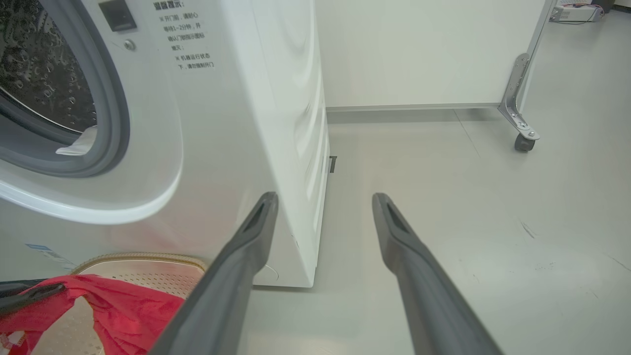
Input: For this image, determine the depth of the surface at (314,191).
Output: Around 481 mm.
Input: What's the camera depth reading for the surface at (448,46)?
Output: Around 680 mm.
Input: closer to camera: the surface at (229,46) or the surface at (453,264)?
Output: The surface at (229,46).
Input: Could you estimate how far the surface at (358,266) is from the camera?
Output: Around 511 mm.
Input: Of the two, the surface at (246,84) and the surface at (199,227), which is closest to the camera?
Output: The surface at (246,84).
Input: Work out how far the surface at (246,84) is from the surface at (358,266).
Output: Around 426 mm.
